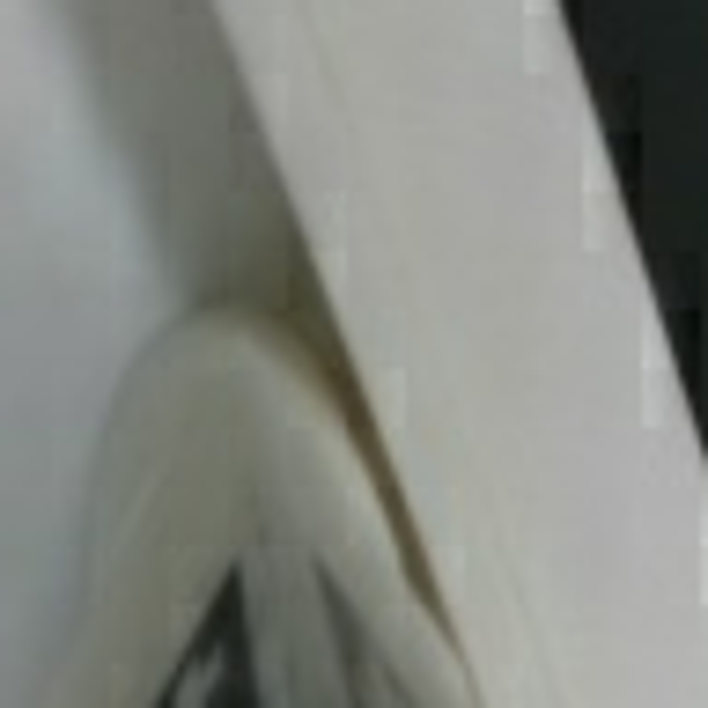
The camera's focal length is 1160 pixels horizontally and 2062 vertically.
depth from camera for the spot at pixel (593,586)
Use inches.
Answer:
5.0
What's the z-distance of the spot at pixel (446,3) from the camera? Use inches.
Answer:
4.5
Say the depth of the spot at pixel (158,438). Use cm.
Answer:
12.1
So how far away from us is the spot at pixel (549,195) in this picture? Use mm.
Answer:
119
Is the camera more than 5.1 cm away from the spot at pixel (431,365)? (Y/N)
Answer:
Y
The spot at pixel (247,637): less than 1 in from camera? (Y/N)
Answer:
N
